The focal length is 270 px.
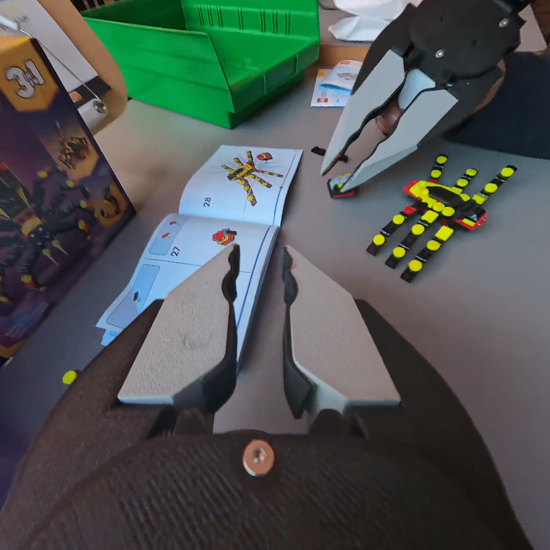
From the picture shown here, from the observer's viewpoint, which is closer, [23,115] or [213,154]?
[23,115]

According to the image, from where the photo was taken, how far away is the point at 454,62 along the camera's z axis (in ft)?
0.66

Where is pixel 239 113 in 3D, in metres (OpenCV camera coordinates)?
(-0.048, -0.213, 0.346)

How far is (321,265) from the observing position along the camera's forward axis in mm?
218

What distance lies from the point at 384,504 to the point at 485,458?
2.6cm

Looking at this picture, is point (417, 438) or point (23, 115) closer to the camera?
point (417, 438)

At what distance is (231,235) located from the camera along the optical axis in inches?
8.61

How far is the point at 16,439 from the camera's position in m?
0.15

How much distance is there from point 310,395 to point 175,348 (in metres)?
0.04

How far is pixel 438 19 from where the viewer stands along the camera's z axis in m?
0.20

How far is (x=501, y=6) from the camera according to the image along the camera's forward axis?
0.19m

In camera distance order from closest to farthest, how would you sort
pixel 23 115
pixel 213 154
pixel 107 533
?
pixel 107 533 < pixel 23 115 < pixel 213 154

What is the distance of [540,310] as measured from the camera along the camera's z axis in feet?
0.62

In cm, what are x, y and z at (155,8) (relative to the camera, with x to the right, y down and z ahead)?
(-20.5, -45.3, 43.7)

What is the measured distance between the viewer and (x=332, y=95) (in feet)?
1.27

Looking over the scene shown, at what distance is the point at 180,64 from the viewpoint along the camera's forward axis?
31.2cm

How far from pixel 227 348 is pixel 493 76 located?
0.27 meters

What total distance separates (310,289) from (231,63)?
56.3cm

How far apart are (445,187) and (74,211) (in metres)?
0.30

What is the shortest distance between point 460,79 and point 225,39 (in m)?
0.44

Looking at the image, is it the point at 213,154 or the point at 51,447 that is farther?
the point at 213,154

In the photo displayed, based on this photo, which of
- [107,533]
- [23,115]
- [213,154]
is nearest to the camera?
[107,533]

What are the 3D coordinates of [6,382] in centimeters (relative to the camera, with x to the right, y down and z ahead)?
(-18.2, 7.3, 17.1)
